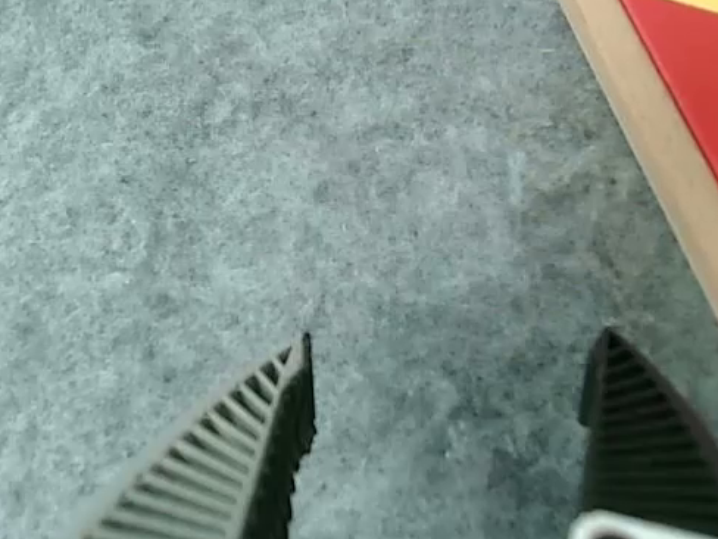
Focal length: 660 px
What's the range from the camera to point x=636, y=233? Reply in plain English.
Answer: The camera depth at point x=636, y=233 is 5.5 inches.
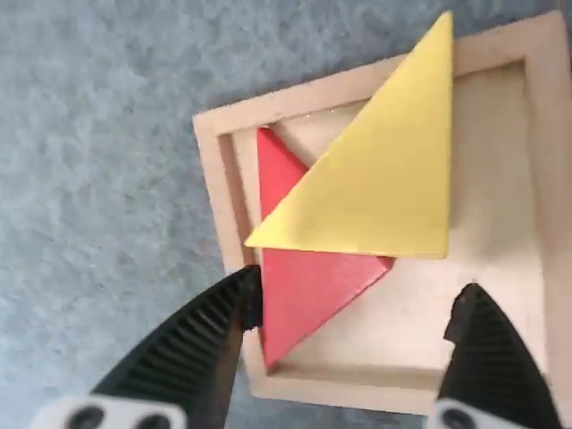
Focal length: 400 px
What's the range from the camera to point x=276, y=113? Reply in plain English.
Answer: The camera depth at point x=276, y=113 is 5.8 inches.
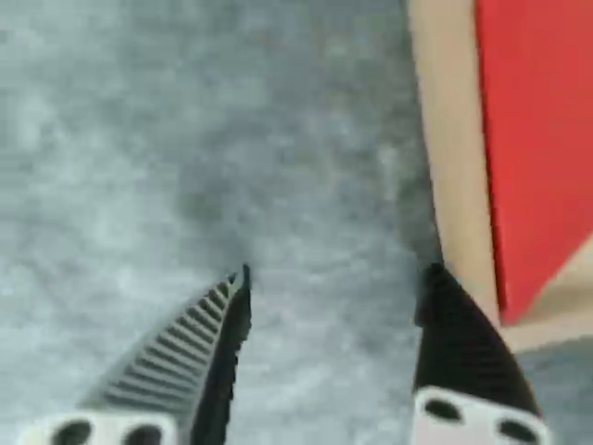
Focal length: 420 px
What's the range from the camera to point x=97, y=310? Reply in plain English.
Answer: The camera depth at point x=97, y=310 is 4.9 inches.
